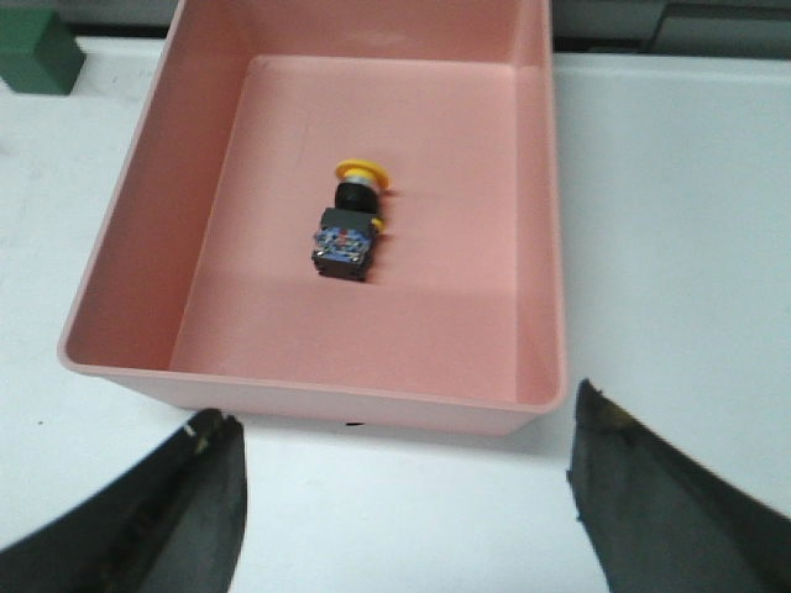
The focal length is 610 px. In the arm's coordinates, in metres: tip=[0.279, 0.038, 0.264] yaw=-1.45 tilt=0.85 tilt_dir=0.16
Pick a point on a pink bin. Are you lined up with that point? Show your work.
Pink bin: at (204, 308)
Where the gripper would land if it went straight down: (430, 552)
Gap right in the image ≈ -0.143 m
Gap up in the image ≈ 0.150 m
Image right, in the arm's axes = (cos(yaw), sin(yaw)) = (cos(-1.45), sin(-1.45)) = (0.121, -0.993)
Image up, in the arm's axes = (-sin(yaw), cos(yaw)) = (0.993, 0.121)
Move = gap right · image right + gap up · image up = -0.143 · (0.121, -0.993) + 0.150 · (0.993, 0.121) = (0.132, 0.160) m
New position = tip + move = (0.279, 0.038) + (0.132, 0.160) = (0.411, 0.198) m
Distance to move = √(0.132² + 0.160²) = 0.207 m
Lined up (within 0.02 m)? 0.207 ≥ 0.02, so no
